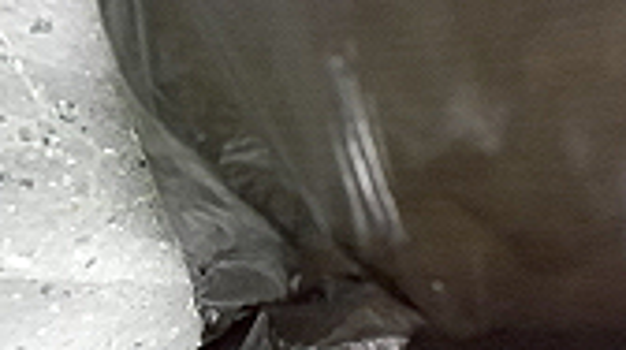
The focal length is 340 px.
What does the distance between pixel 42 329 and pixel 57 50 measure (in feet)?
0.35

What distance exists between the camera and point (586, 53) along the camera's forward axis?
87mm

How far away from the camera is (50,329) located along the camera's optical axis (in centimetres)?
13.2

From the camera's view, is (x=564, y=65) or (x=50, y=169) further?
(x=50, y=169)

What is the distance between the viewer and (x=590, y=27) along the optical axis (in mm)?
90

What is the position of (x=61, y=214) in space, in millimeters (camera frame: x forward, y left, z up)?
(131, 97, -15)

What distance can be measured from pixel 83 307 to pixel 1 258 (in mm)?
34

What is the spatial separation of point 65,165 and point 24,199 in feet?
0.06

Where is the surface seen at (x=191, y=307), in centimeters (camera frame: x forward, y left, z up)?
(15.5, 5.6, -6.1)

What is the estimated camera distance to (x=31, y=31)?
0.12 meters

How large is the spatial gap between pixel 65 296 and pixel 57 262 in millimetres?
14

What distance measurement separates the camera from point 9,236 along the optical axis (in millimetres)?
124

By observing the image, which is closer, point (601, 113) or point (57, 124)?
point (601, 113)

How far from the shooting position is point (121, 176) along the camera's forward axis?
0.14 m

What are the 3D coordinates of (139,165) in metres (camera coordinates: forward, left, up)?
(0.142, 0.073, 0.004)

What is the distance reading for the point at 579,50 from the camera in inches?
3.44

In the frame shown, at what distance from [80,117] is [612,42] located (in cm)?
17.4

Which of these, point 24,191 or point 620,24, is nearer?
point 620,24

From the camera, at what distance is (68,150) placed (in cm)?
13.0

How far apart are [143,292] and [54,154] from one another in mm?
66

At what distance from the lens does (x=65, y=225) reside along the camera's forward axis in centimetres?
13.2
